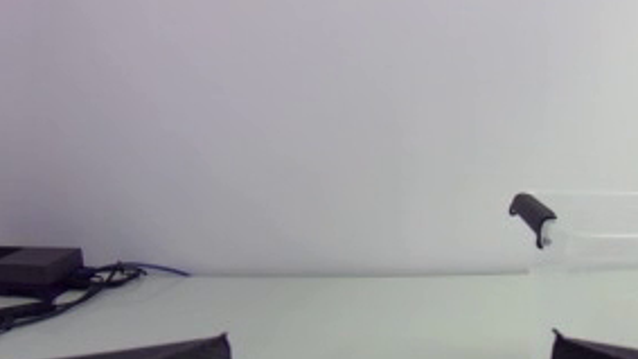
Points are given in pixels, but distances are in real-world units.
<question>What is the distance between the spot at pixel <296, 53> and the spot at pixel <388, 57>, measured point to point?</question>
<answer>approximately 14.1cm</answer>
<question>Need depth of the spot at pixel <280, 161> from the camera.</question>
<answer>approximately 79.6cm</answer>
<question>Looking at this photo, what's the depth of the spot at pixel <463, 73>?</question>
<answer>approximately 74.4cm</answer>
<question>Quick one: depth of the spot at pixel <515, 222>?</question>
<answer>approximately 76.5cm</answer>
